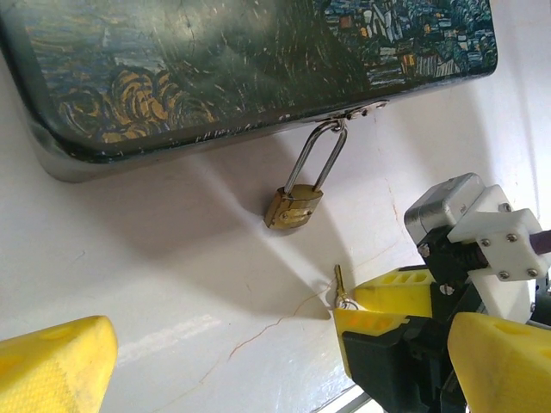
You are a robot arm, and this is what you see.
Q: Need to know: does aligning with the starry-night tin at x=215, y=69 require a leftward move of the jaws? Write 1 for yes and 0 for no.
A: 1
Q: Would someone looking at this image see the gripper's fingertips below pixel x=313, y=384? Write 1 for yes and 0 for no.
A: 0.
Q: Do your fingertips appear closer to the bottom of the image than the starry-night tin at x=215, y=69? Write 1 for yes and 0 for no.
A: 1.
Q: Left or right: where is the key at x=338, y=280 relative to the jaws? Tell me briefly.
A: Right for the key at x=338, y=280.
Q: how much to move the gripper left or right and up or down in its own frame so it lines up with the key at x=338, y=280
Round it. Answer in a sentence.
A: You'd move 0.04 m right and 0.08 m down.
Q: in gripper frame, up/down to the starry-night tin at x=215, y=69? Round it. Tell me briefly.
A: Estimate: 0.07 m up.
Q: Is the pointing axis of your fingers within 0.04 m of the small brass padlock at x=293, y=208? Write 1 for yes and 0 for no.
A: 1
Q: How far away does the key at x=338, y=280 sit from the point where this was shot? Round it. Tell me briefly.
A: Depth: 0.24 m.
